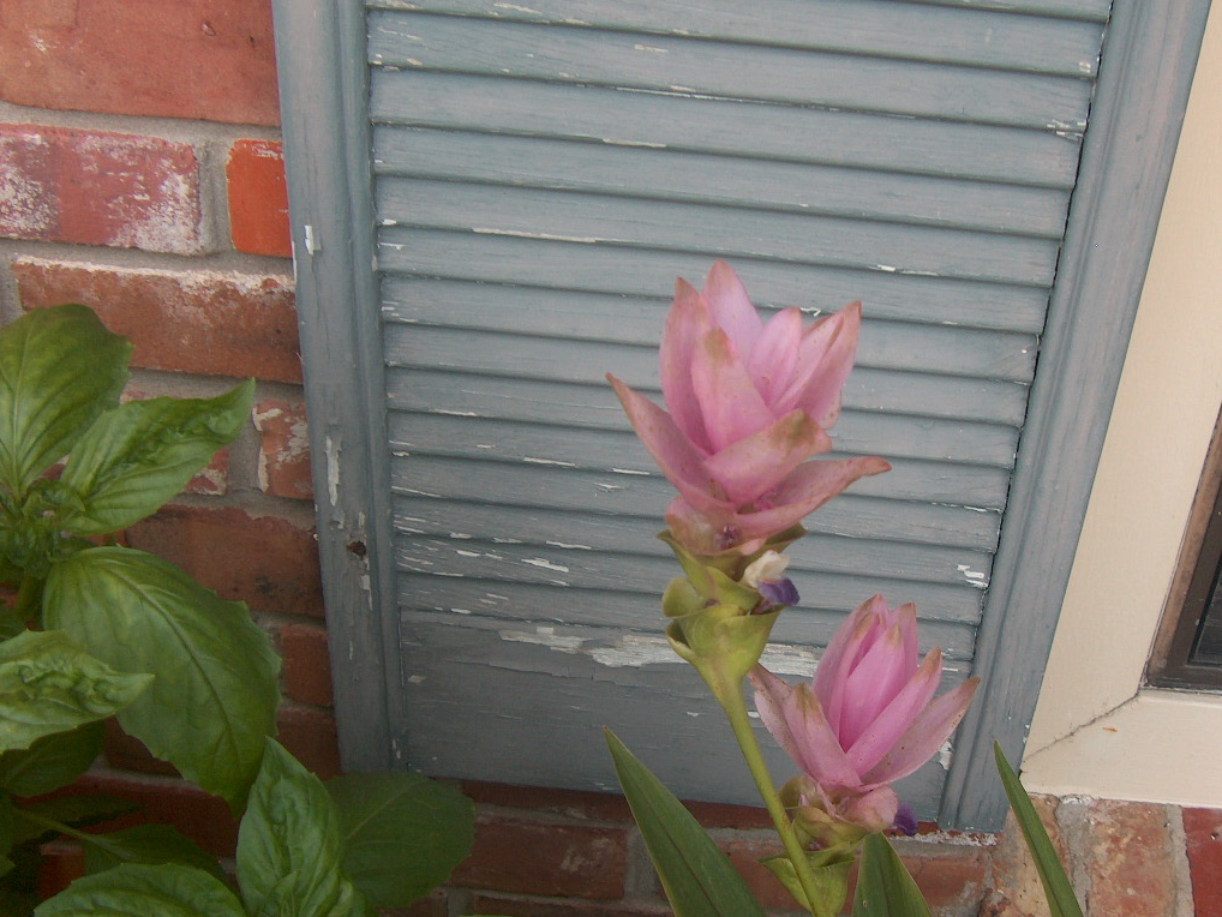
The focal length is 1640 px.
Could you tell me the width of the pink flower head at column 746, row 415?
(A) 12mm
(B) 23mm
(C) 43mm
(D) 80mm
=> D
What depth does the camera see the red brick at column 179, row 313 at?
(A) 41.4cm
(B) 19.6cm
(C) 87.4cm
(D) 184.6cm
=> C
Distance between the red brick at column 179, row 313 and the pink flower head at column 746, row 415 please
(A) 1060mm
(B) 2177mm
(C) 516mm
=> C
